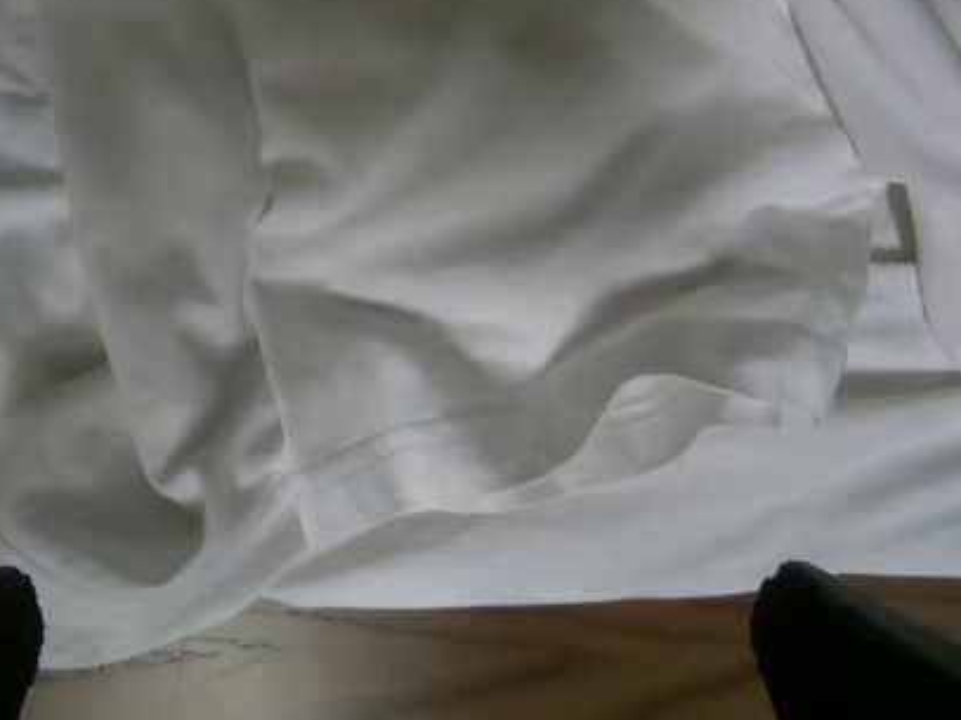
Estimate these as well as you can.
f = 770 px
**In the approach direction, what's the distance between the fingertips and the white cloth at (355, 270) in centimetres?**
~11.7 cm.

**In the left-right direction, how far is the white cloth from the fingers in centimetres?**
Left by 1.1 cm.

